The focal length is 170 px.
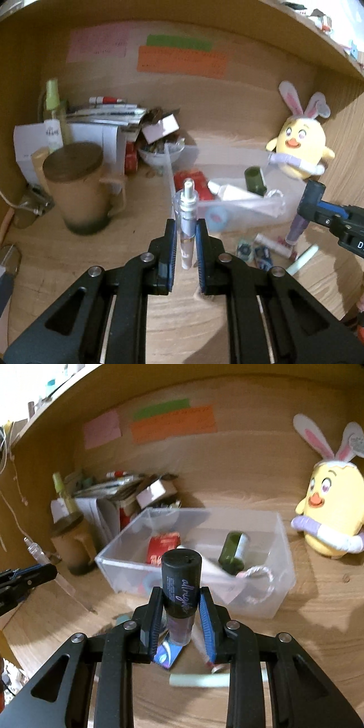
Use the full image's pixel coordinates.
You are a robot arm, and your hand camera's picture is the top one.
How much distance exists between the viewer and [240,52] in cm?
31.7

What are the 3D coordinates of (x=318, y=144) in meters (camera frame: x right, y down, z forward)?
(0.352, -0.097, 0.334)

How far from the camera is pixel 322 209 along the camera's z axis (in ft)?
0.460

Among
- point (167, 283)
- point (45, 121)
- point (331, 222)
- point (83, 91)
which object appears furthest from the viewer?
point (83, 91)

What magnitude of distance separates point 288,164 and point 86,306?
460mm

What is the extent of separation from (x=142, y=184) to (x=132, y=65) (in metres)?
0.268

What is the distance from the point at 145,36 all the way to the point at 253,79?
0.946 ft

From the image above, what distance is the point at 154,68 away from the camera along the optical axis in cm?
32.3

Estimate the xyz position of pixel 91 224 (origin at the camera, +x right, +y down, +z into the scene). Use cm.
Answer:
(-13.1, 6.1, 21.9)

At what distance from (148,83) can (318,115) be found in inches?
19.21

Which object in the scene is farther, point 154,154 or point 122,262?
point 154,154

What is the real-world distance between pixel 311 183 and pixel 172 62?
0.360 m

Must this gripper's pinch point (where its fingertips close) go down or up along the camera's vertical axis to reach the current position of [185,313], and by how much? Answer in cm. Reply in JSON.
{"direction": "down", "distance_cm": 12.0}

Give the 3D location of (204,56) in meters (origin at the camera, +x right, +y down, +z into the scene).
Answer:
(0.050, -0.291, 0.319)

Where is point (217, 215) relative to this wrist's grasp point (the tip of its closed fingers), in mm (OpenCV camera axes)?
(45, 12, 98)

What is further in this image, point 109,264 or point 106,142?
point 106,142

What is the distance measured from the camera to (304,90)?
38.3 cm

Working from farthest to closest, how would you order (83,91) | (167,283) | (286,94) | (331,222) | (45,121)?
1. (286,94)
2. (83,91)
3. (45,121)
4. (331,222)
5. (167,283)

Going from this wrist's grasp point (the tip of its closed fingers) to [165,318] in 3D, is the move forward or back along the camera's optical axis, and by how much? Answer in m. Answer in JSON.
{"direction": "forward", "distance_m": 0.020}

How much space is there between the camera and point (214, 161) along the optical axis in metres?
0.359

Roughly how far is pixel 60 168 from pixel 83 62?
0.942ft

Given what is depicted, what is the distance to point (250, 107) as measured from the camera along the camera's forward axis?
16.26 inches

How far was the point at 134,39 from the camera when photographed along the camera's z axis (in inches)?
10.63

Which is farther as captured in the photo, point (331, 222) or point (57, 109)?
point (57, 109)

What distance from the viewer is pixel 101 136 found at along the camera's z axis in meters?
0.240

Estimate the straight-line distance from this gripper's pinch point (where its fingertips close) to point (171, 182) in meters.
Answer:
0.105

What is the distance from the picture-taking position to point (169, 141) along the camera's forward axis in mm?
375
